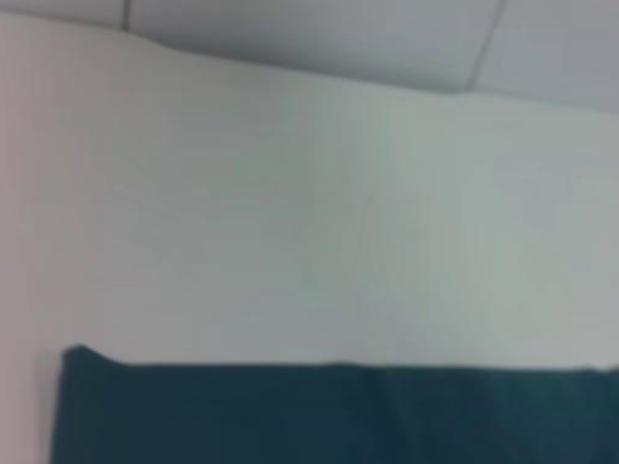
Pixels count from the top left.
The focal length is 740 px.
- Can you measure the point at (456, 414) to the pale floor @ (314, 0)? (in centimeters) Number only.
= 47.8
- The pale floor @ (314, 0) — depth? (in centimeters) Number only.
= 75.7
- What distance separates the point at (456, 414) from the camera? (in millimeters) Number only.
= 431
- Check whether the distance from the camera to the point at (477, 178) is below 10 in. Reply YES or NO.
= NO
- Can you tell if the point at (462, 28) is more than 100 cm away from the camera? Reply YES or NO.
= NO
